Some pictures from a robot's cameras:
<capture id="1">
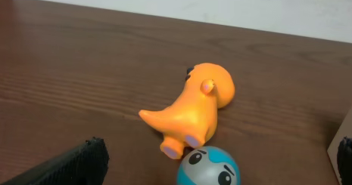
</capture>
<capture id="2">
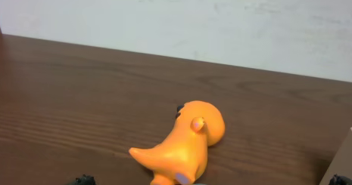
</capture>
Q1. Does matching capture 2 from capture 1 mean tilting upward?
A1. Yes.

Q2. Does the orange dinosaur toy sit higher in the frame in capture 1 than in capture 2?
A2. Yes.

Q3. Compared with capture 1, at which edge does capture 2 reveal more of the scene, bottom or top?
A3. Top.

